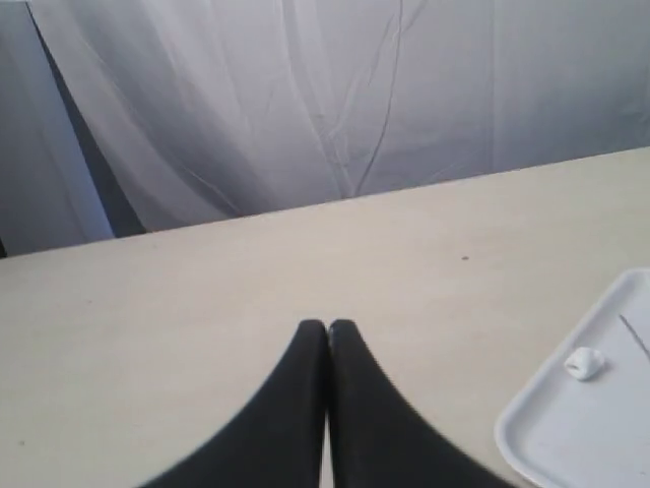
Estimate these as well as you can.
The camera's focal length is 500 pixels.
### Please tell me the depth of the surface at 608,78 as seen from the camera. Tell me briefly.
The surface at 608,78 is at a depth of 0.805 metres.

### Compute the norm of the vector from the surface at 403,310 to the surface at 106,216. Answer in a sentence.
The vector from the surface at 403,310 to the surface at 106,216 has a length of 0.656 metres.

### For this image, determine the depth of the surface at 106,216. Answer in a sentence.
The camera is separated from the surface at 106,216 by 0.912 metres.

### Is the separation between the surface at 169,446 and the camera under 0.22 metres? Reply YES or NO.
NO

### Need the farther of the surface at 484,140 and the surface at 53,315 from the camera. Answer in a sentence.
Out of the surface at 484,140 and the surface at 53,315, the one further from the camera is the surface at 484,140.

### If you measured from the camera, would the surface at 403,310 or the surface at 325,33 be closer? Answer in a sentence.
Between the surface at 325,33 and the surface at 403,310, the nearer to the camera turns out to be the surface at 403,310.

